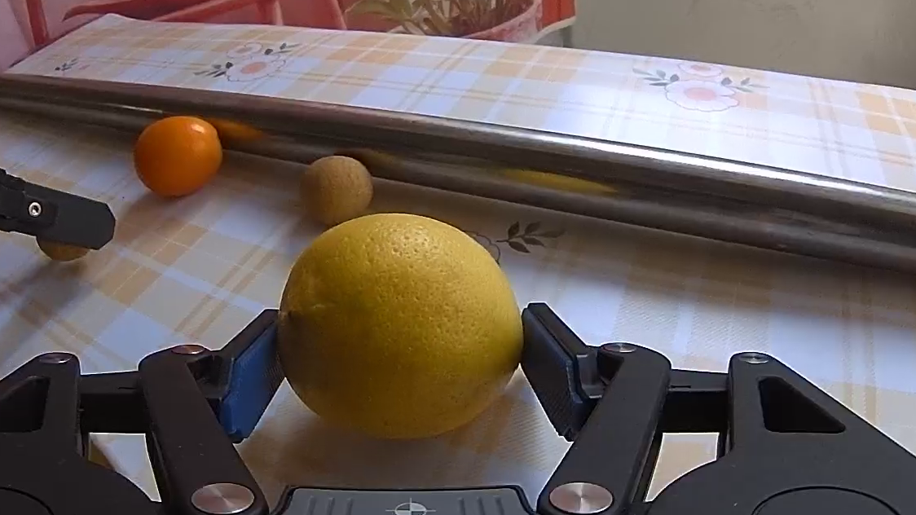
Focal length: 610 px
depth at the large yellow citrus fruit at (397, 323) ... 4.3 in
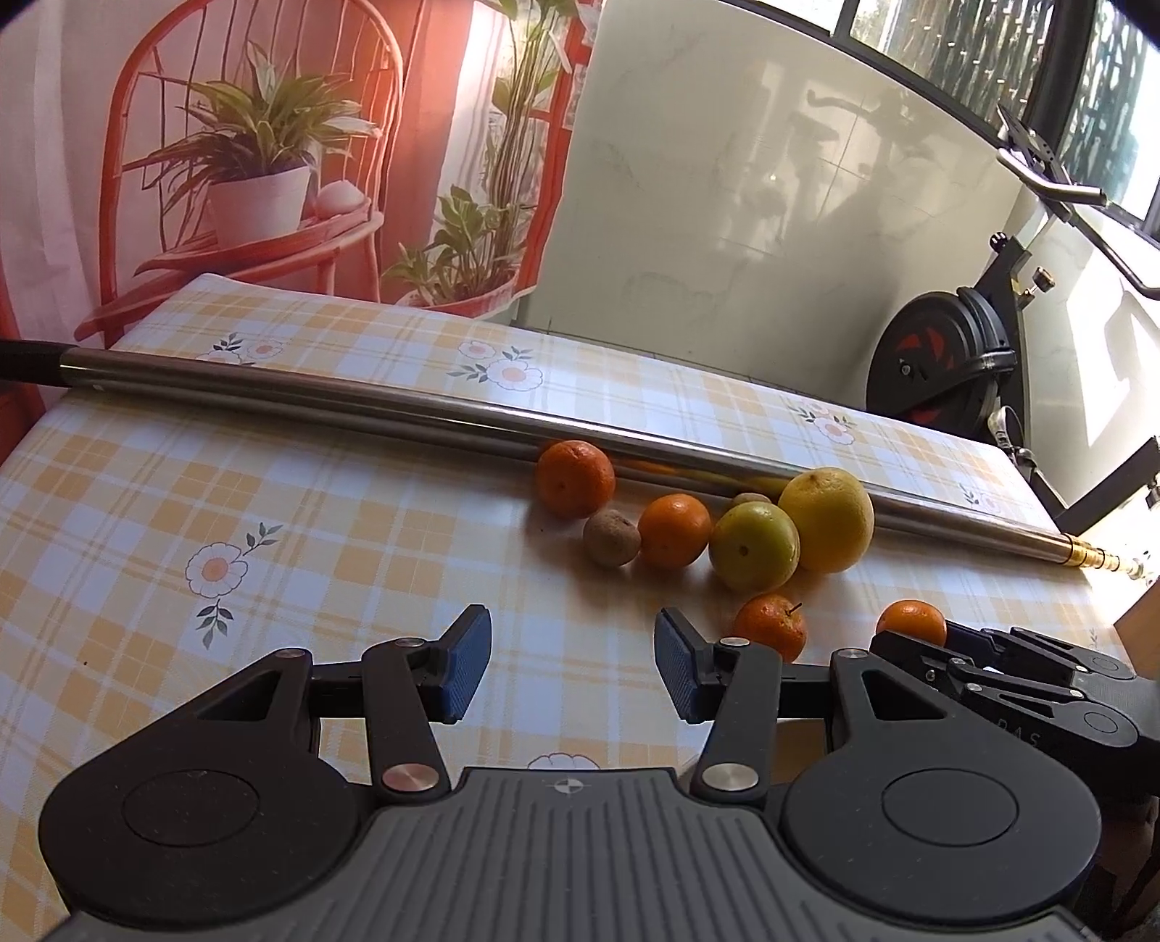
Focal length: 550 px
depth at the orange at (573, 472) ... 10.1 in
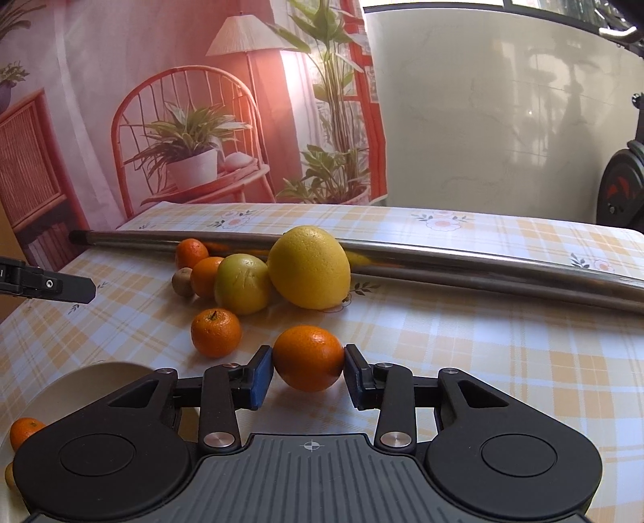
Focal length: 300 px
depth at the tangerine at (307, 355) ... 4.9 in
